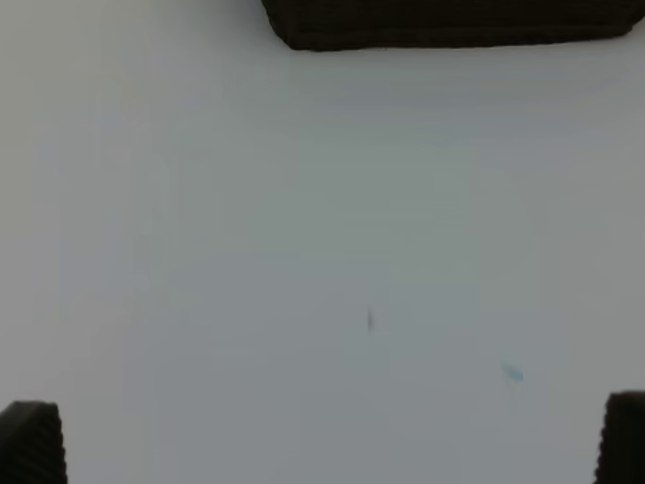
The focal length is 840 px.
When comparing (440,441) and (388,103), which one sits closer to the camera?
(440,441)

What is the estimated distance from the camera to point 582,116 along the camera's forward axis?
50.1cm

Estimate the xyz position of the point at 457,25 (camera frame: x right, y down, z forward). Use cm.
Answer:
(7.9, -12.7, 49.8)

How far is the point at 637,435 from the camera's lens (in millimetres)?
110

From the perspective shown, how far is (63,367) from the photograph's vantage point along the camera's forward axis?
1.272ft

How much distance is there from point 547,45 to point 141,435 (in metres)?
0.34

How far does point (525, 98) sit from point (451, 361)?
0.618 feet

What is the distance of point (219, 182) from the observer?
1.502ft

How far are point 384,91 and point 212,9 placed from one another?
5.04 inches

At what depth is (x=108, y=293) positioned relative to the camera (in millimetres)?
412

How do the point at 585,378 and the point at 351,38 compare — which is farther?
the point at 351,38

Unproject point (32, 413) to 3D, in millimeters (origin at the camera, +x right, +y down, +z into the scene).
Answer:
(-38, 23, 113)

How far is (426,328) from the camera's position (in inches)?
16.20

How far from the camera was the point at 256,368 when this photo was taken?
393 millimetres

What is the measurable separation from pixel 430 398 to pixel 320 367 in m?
0.05

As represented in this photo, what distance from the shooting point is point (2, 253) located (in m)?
0.42

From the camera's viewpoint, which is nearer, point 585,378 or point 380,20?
point 585,378

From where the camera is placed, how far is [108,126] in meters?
0.48

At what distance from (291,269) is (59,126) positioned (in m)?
0.16

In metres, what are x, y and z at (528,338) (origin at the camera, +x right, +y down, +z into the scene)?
(0.099, 0.046, 0.412)

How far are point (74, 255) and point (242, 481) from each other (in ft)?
0.47
